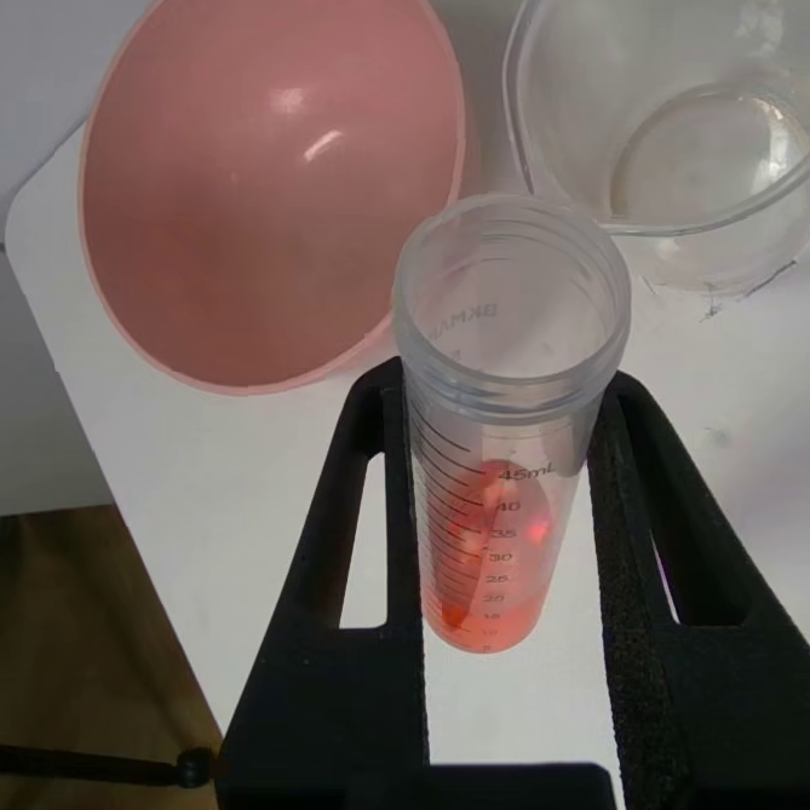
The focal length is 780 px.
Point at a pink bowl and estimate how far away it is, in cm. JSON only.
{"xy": [273, 151], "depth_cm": 31.9}
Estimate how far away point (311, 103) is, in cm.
31.2
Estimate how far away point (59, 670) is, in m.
1.45
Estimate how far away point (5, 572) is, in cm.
151.0
